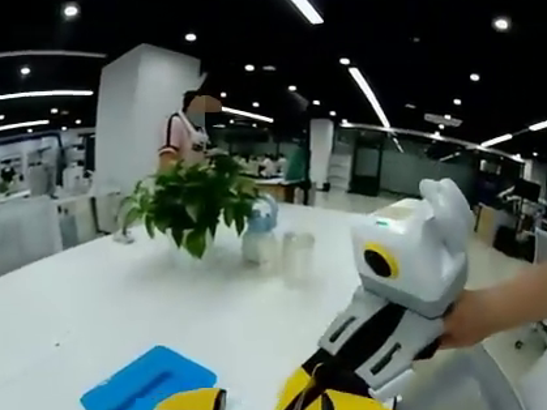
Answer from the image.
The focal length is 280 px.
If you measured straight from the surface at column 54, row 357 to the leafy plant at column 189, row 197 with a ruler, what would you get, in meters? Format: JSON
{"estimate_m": 0.48}
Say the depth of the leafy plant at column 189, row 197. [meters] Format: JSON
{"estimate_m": 0.66}
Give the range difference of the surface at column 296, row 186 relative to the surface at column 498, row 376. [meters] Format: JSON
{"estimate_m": 2.00}
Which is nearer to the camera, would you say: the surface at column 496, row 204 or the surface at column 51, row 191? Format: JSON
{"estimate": "surface at column 51, row 191"}
